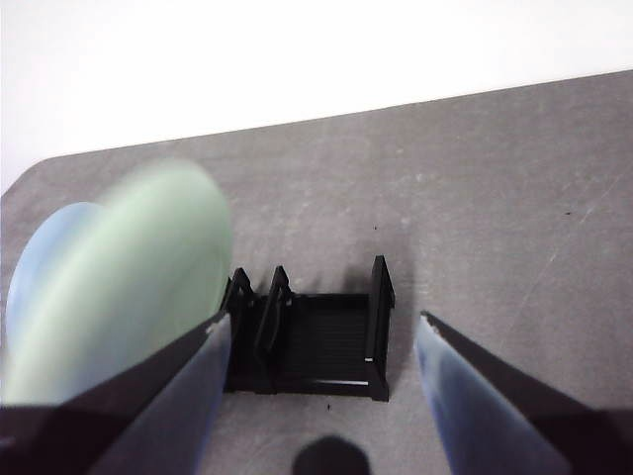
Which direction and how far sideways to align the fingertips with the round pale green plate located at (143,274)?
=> left 12 centimeters
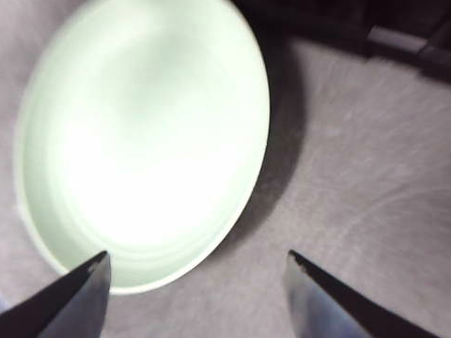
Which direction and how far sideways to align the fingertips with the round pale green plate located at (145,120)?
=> left 4 centimeters
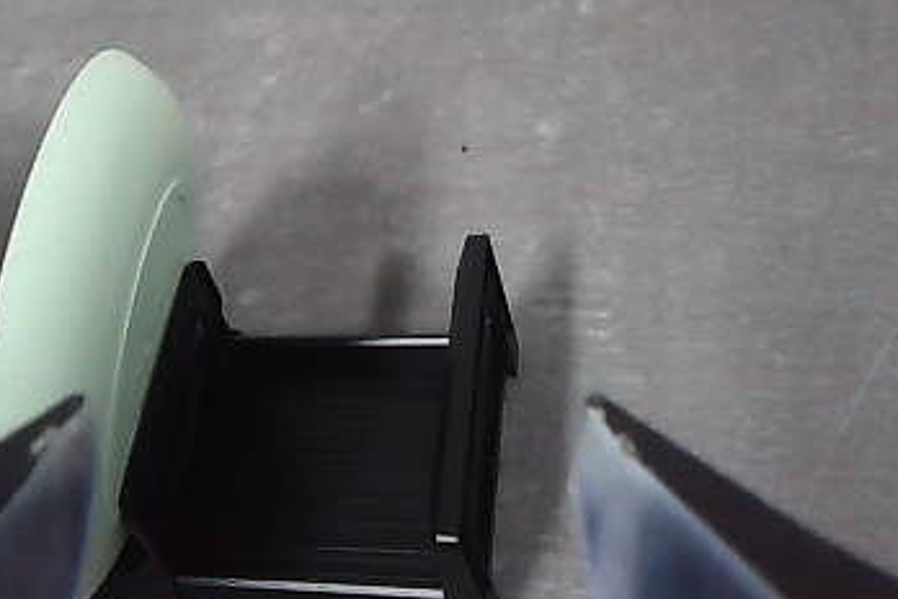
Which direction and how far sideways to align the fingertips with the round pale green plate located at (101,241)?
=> left 7 centimeters
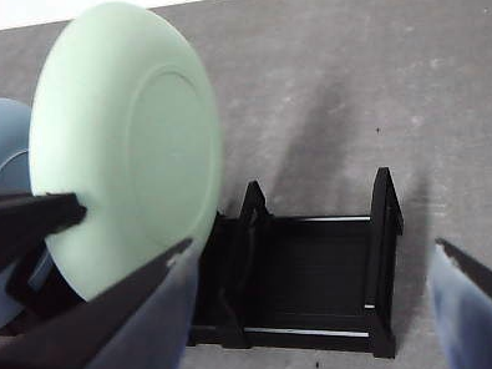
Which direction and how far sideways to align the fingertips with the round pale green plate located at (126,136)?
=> left 11 centimeters
